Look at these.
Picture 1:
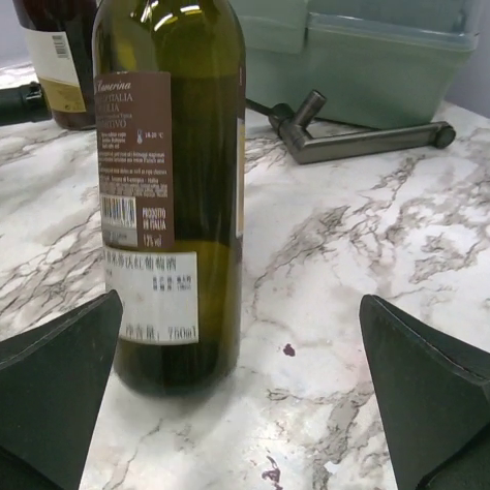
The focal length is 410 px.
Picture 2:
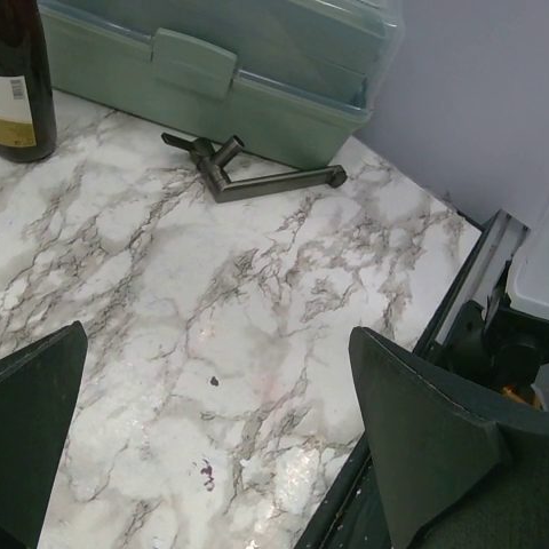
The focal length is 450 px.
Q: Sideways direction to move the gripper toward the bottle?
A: Left.
